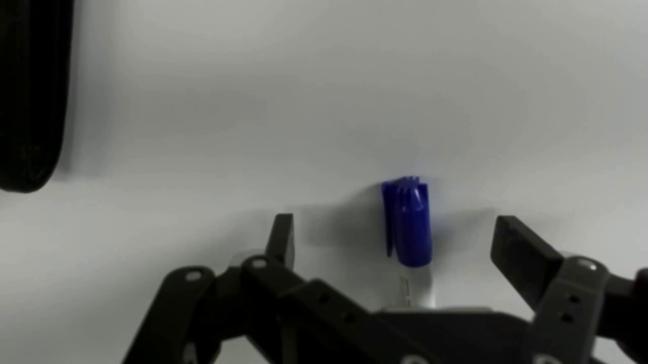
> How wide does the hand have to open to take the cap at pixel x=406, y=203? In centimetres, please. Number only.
2.0
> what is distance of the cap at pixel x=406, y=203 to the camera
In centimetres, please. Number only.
16.0
